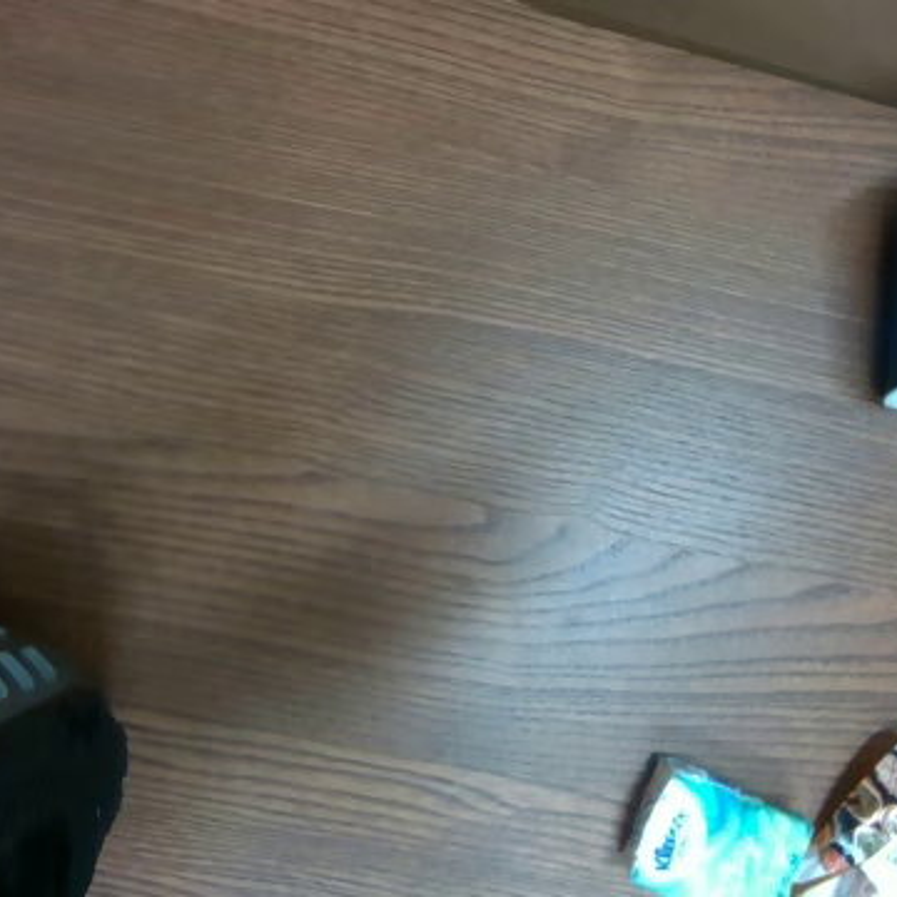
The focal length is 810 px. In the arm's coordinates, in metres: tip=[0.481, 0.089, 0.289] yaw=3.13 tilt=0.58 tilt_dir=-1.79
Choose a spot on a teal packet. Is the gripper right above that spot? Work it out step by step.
Teal packet: pixel (716, 843)
Going straight down, the gripper lands at: (451, 587)
Gap right in the picture ≈ 0.119 m
Gap up in the picture ≈ -0.112 m
Picture right, in the arm's axes = (cos(yaw), sin(yaw)) = (cos(3.13), sin(3.13)) = (-1.000, 0.012)
Picture up, in the arm's axes = (-sin(yaw), cos(yaw)) = (-0.012, -1.000)
Move = gap right × picture right + gap up × picture up = 0.119 × (-1.000, 0.012) + (-0.112) × (-0.012, -1.000) = (-0.118, 0.113) m
Goal = tip + move = (0.481, 0.089) + (-0.118, 0.113) = (0.363, 0.202) m
Distance to move = √((-0.118)² + 0.113²) = 0.163 m
Lined up (within 0.02 m)? 0.163 ≥ 0.02, so no
